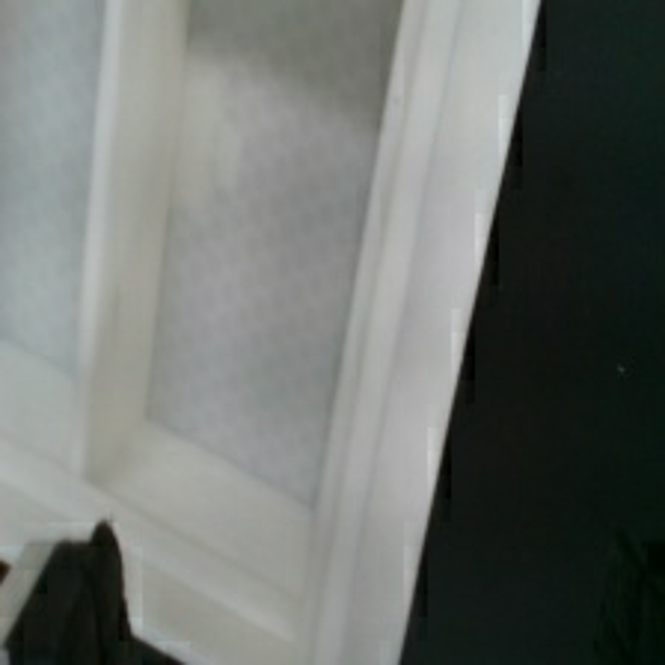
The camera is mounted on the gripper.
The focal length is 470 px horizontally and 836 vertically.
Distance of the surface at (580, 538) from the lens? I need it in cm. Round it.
16 centimeters

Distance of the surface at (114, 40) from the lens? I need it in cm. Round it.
12 centimeters

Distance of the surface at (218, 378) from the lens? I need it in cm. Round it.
16 centimeters

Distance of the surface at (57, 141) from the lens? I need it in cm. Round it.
15 centimeters

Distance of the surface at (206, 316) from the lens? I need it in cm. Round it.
16 centimeters

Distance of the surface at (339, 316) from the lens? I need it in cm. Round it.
15 centimeters

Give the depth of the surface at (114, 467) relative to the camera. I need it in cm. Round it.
14 centimeters

